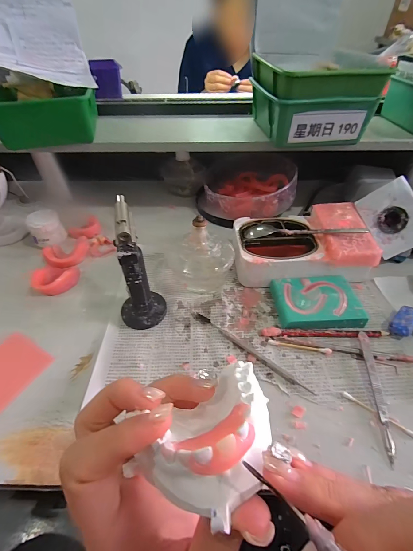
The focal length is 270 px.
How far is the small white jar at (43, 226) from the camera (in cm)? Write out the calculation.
Opposite edges: (38, 210), (56, 245)
Physical span ≈ 6.8 cm
Apparent span = √((56 − 38)² + (245 − 210)²) = 39 px
Distance from the camera = focal length × physical span / apparent span = 270 × 6.8 / 39 = 47.1 cm
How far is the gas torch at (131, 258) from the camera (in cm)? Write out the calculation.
Opposite edges: (123, 195), (136, 329)
Physical span ≈ 15.9 cm
Apparent span = √((136 − 123)² + (329 − 195)²) = 135 px
Distance from the camera = focal length × physical span / apparent span = 270 × 15.9 / 135 = 31.8 cm
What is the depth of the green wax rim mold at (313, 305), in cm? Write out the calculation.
Opposite edges: (273, 303), (360, 301)
Physical span ≈ 11.8 cm
Apparent span = √((360 − 273)² + (303 − 301)²) = 87 px
Distance from the camera = focal length × physical span / apparent span = 270 × 11.8 / 87 = 36.6 cm
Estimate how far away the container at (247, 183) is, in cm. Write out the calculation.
Opposite edges: (203, 187), (296, 187)
Physical span ≈ 18.5 cm
Apparent span = 296 − 203 = 93 px
Distance from the camera = focal length × physical span / apparent span = 270 × 18.5 / 93 = 53.7 cm
